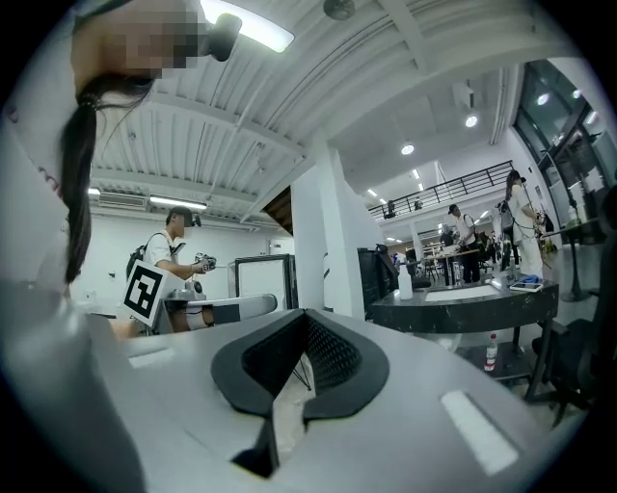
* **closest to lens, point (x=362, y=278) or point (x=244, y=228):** point (x=362, y=278)
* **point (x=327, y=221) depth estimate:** 146 centimetres
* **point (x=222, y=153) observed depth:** 176 centimetres
